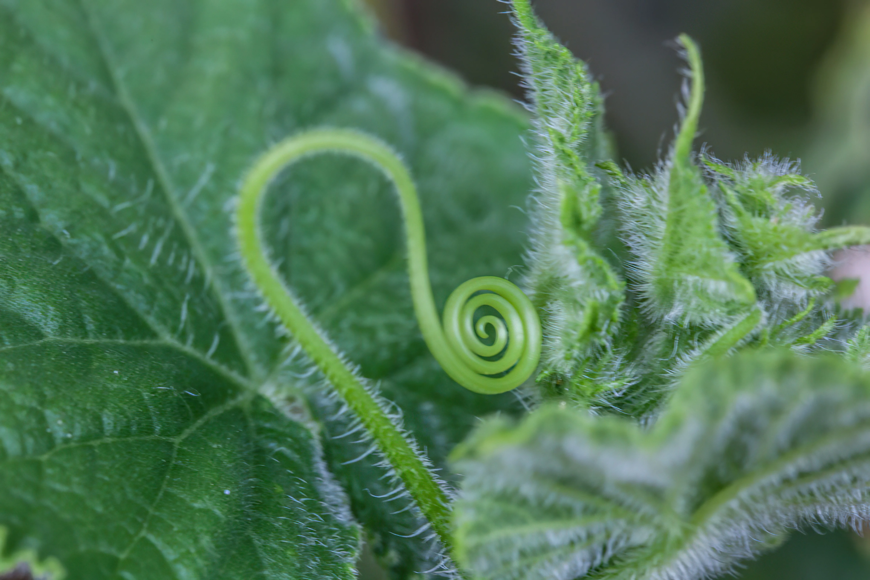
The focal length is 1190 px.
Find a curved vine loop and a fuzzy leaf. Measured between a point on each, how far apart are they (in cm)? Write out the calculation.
Curved vine loop: pixel (459, 306), depth ~ 8.7 cm
Fuzzy leaf: pixel (683, 234), depth ~ 8.2 cm
Offset in the image plane ~ 1.6 cm
Depth offset = 8.7 - 8.2 = 0.5 cm
Straight-line distance = sqrt(offset in the image plane**2 + depth offset**2) = sqrt(1.6**2 + 0.5**2) = 1.7 cm
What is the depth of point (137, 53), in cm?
11.5
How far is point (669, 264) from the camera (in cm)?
8.4
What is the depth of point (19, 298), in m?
0.090
